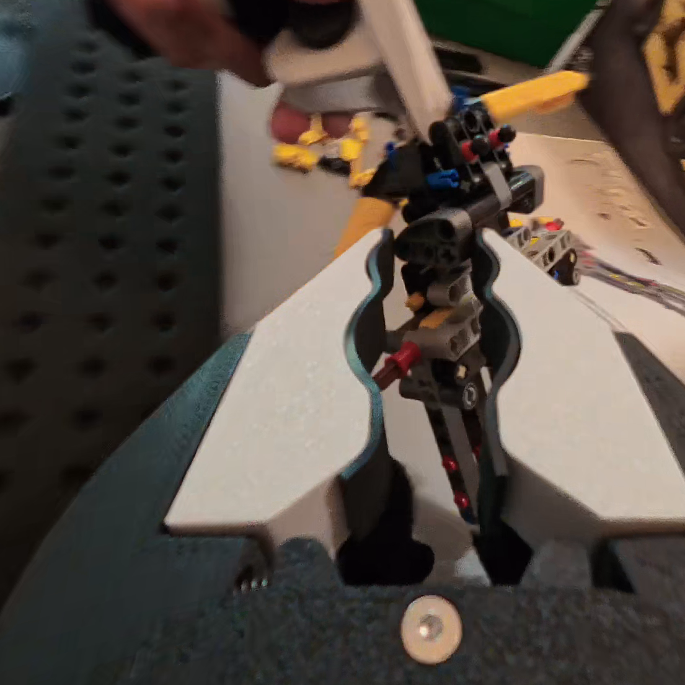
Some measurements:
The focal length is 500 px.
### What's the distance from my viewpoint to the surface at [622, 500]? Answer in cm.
6.2 cm

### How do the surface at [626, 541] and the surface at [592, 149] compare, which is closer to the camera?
the surface at [626, 541]

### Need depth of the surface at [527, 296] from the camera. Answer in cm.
9.8 cm

